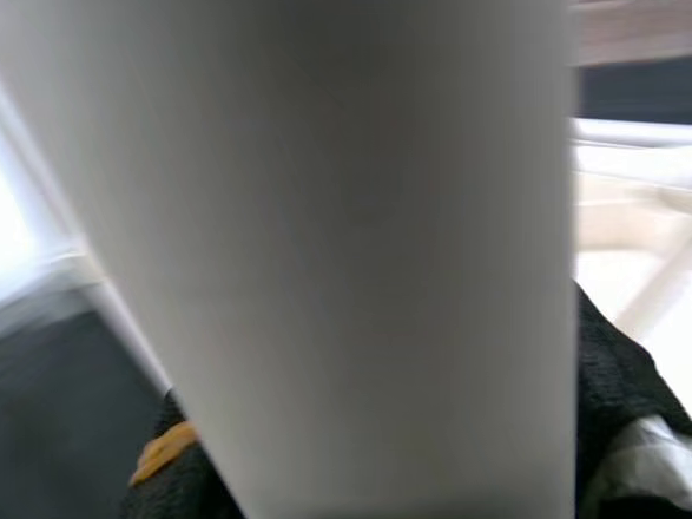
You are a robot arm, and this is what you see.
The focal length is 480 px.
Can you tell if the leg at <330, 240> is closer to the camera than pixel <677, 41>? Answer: yes
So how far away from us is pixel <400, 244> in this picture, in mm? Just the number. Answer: 50
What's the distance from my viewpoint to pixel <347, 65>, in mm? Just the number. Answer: 43
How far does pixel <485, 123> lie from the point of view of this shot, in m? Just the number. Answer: 0.05
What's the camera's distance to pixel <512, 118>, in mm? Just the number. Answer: 46
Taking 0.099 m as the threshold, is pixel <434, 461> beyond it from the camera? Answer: no
